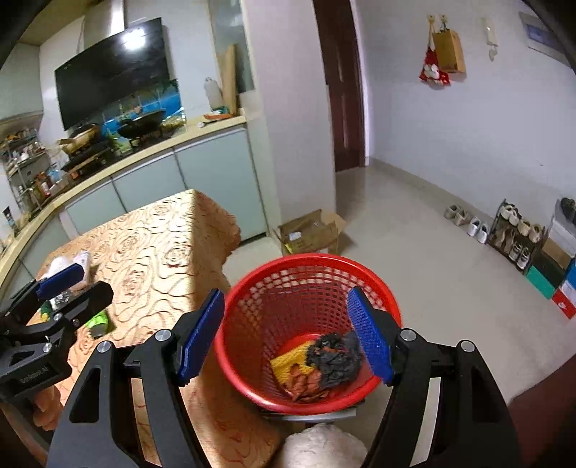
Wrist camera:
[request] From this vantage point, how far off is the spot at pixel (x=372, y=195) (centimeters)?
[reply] about 170.1 cm
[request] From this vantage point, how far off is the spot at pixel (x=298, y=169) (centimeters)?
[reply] about 97.0 cm
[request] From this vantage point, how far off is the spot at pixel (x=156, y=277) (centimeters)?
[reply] about 29.8 cm
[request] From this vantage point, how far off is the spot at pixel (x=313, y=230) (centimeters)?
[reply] about 105.7 cm
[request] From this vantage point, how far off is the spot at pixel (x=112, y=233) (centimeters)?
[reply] about 44.6 cm
